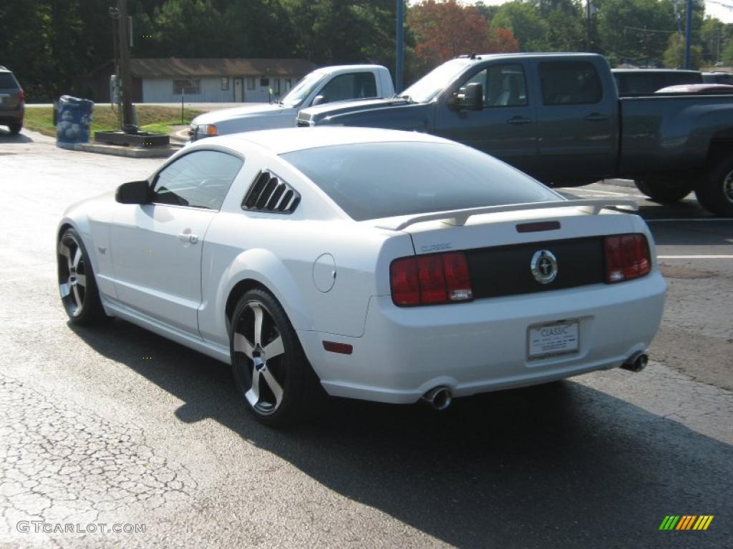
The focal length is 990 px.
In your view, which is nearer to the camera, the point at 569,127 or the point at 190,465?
the point at 190,465

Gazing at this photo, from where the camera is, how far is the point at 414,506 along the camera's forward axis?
4.17 m

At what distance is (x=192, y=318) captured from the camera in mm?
5766

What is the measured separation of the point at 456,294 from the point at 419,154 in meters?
1.49

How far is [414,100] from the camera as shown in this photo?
1359 cm

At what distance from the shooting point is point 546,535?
3.87m

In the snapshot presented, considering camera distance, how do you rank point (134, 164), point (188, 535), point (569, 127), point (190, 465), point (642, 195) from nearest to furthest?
point (188, 535)
point (190, 465)
point (569, 127)
point (642, 195)
point (134, 164)

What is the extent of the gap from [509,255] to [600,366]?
77cm

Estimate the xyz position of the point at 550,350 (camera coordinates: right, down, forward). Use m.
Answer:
(0.87, 0.36, 4.69)

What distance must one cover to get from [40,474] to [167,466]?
1.87 ft

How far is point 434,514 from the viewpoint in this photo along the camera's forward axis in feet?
13.4

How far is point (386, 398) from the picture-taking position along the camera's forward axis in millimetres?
4559

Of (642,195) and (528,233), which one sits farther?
(642,195)

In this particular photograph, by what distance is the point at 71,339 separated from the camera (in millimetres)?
6957

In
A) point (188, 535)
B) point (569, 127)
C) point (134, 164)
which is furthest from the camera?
point (134, 164)

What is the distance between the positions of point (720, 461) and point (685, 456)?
0.52ft

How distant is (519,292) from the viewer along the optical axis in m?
4.67

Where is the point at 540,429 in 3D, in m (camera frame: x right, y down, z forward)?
(0.90, 0.81, 5.16)

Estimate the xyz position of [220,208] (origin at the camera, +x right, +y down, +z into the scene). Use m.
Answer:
(-0.84, -0.38, 5.71)

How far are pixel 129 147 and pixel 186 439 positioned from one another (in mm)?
22224

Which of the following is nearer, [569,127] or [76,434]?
[76,434]

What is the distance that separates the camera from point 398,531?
12.9ft

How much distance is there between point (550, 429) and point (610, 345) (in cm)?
59
